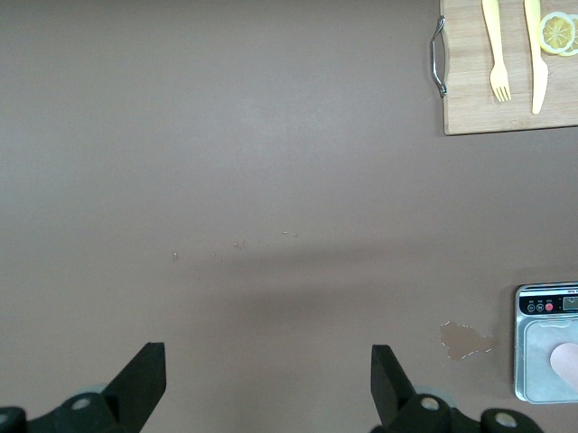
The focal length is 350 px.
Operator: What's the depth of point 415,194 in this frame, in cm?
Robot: 57.1
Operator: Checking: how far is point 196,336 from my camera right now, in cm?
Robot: 60.4
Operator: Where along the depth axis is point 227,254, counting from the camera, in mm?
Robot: 586
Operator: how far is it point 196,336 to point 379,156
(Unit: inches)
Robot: 17.1
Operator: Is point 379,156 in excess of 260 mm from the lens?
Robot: yes
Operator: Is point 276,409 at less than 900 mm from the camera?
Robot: yes
